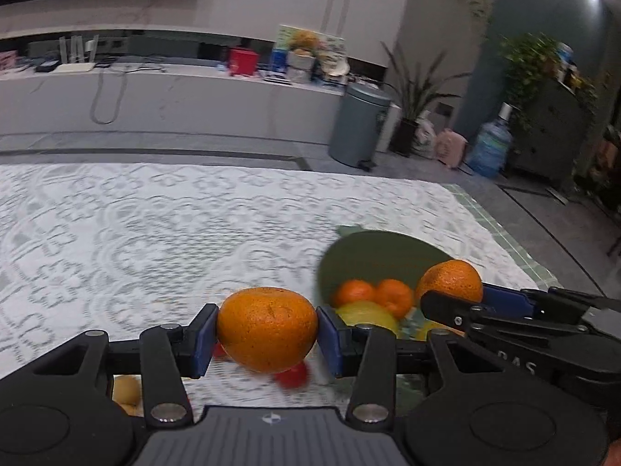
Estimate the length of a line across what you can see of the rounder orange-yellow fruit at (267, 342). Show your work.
Physical size ≈ 3.5 cm
Edges: (267, 287), (267, 373)
Apparent size = 373 − 287 = 86 px
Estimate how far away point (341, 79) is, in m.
1.824
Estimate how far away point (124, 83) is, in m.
1.425
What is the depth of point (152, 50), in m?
1.623
